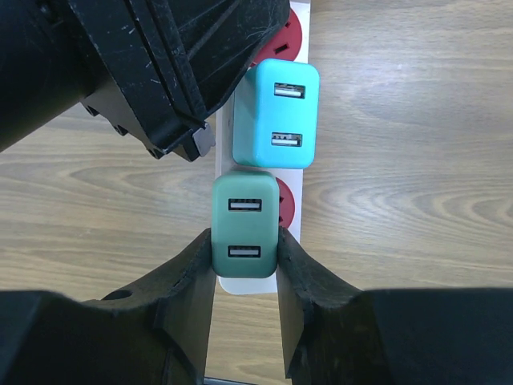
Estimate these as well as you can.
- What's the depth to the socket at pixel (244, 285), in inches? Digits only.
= 6.8
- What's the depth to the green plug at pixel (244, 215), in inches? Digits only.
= 5.0
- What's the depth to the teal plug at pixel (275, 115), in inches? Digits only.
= 4.7
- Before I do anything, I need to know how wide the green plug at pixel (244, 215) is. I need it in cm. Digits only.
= 2.7
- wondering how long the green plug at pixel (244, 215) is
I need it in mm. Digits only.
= 43
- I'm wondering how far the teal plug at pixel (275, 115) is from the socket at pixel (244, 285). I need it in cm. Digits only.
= 9.7
